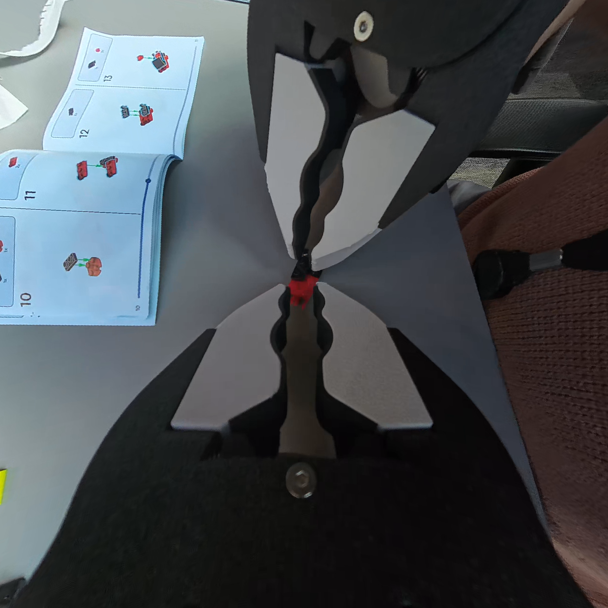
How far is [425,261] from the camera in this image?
0.175 meters

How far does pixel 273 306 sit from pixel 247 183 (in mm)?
126

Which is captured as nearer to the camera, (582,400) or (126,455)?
(126,455)

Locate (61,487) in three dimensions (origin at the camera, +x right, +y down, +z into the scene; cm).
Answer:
(-12.7, 9.6, 13.4)

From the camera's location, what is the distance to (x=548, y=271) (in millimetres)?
131

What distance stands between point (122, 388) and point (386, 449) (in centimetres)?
15.3

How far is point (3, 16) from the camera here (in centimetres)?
23.1

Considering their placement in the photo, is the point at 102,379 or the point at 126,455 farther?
the point at 102,379

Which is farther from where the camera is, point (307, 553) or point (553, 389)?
point (553, 389)

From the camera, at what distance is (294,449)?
0.466ft

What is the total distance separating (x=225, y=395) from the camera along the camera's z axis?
7.0 cm

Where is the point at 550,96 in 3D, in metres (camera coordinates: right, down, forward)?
(1.149, -0.966, 1.188)

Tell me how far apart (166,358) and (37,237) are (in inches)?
4.23

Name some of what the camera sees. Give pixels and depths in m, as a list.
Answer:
- grey table (211, 230): 0.178 m
- open instruction booklet (88, 230): 0.155 m

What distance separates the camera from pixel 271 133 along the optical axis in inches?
4.43

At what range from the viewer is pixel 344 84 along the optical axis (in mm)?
109

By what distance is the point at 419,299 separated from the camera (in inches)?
6.59

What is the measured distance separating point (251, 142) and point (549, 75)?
1.858 metres
